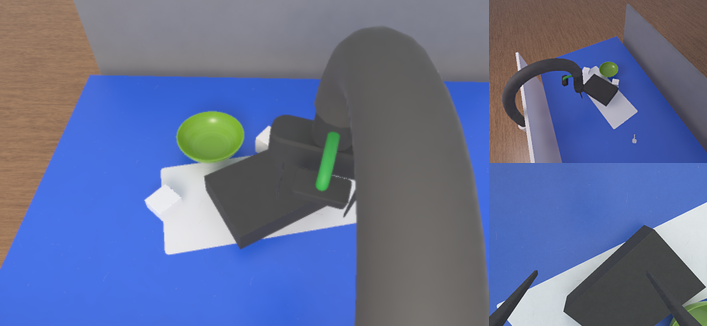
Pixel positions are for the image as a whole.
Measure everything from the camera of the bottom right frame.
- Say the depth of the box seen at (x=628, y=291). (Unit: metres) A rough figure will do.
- 0.31 m.
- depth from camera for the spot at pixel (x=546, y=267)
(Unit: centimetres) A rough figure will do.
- 35 cm.
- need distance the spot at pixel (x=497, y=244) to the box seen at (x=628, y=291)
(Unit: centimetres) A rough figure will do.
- 29 cm.
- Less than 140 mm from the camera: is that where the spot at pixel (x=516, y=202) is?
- No.
